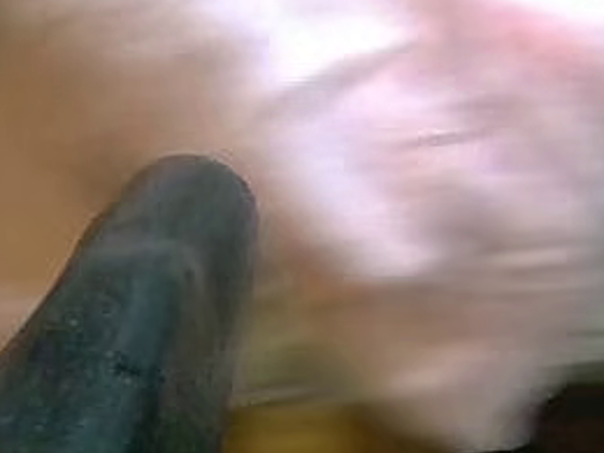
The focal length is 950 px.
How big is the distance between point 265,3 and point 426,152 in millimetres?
48

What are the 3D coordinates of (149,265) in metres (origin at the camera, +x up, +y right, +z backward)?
(-0.003, -0.012, -0.074)

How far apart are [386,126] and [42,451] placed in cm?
15.2

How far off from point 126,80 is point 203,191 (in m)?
0.101

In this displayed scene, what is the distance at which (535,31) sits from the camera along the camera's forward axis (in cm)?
20.8

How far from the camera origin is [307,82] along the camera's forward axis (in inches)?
7.81

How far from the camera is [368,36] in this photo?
204 mm

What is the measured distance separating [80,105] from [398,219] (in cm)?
7.1

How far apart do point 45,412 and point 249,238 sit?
1.65 inches

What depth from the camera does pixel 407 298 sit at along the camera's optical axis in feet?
0.704

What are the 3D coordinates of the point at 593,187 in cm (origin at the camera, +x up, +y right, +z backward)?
(0.9, 6.9, -21.6)

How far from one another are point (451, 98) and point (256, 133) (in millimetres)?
46

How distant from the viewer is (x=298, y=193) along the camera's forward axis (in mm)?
198

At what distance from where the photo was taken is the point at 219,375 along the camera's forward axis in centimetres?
8.4

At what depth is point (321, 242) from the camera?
203 millimetres

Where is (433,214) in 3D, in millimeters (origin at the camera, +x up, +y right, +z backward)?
(3, 29, -208)

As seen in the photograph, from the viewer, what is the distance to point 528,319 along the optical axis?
0.227 meters

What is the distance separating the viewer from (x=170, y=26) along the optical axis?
0.614ft
